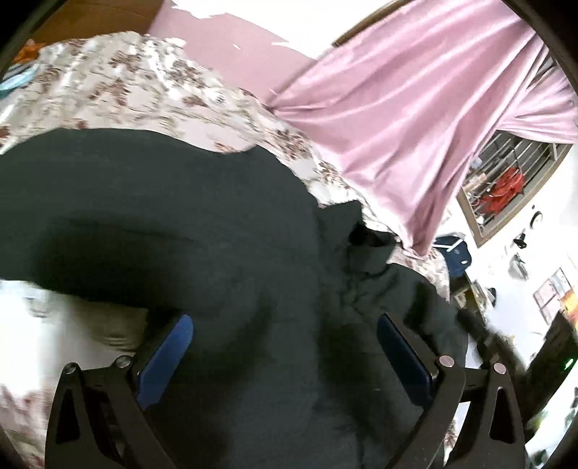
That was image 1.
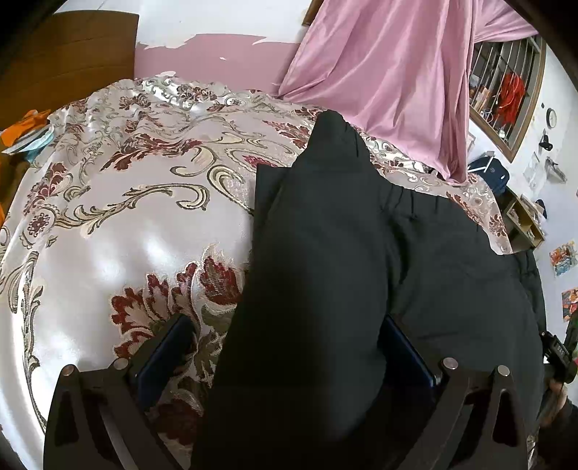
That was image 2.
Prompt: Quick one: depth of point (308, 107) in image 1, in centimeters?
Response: About 81 centimeters from the camera.

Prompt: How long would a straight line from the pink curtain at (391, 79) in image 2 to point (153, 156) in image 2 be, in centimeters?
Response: Around 115 centimeters.

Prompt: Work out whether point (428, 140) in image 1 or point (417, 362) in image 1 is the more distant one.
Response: It's point (428, 140) in image 1.

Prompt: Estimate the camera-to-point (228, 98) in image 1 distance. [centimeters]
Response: I'd say 57 centimeters.

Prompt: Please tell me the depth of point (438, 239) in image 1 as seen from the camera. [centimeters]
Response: Estimated at 124 centimeters.

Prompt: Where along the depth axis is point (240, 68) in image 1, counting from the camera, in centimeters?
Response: Looks like 73 centimeters.

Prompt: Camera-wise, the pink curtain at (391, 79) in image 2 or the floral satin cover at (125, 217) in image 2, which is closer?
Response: The closer one is the floral satin cover.

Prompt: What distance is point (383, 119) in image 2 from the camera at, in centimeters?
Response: 96 centimeters or so.

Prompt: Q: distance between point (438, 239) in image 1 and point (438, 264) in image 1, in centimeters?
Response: My estimate is 30 centimeters.

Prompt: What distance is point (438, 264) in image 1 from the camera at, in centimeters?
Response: I'd say 104 centimeters.

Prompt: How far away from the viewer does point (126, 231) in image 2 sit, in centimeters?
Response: 12 centimeters or so.

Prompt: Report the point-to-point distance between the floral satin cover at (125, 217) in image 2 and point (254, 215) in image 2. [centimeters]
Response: About 9 centimeters apart.

